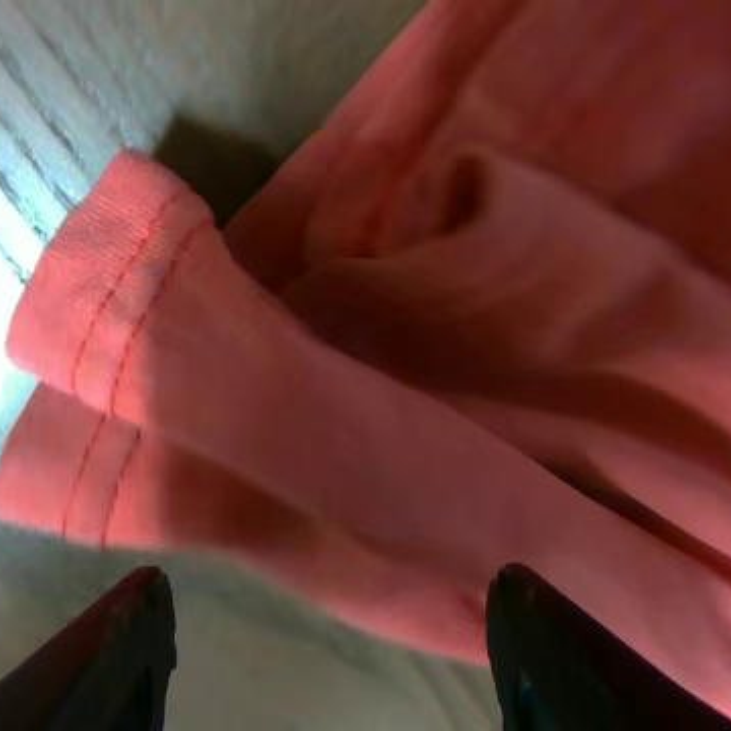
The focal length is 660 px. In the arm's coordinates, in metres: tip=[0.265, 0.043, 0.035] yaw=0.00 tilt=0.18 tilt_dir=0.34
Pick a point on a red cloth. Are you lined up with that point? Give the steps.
Red cloth: pixel (563, 338)
Going straight down, the gripper lands at: (300, 485)
Gap right in the image ≈ 0.054 m
Gap up in the image ≈ 0.022 m
Image right, in the arm's axes = (cos(yaw), sin(yaw)) = (cos(0.00), sin(0.00)) = (1.000, 0.000)
Image up, in the arm's axes = (-sin(yaw), cos(yaw)) = (0.000, 1.000)
Move = gap right * image right + gap up * image up = 0.054 * (1.000, 0.000) + 0.022 * (0.000, 1.000) = (0.054, 0.022) m
Goal = tip + move = (0.265, 0.043) + (0.054, 0.022) = (0.319, 0.065) m
Distance to move = sqrt(0.054^2 + 0.022^2) = 0.058 m
Lined up (within 0.02 m)? 0.058 >= 0.02, so no
